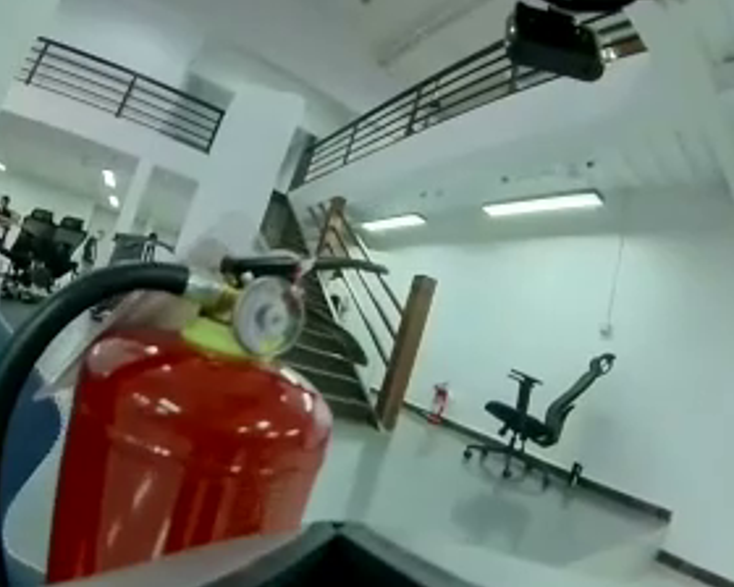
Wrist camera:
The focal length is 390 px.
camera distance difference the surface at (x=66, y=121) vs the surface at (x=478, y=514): 2.7m
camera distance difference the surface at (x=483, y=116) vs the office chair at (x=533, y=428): 0.4m
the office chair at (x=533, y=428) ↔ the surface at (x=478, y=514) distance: 1.2m
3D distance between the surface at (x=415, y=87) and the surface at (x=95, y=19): 4.6m
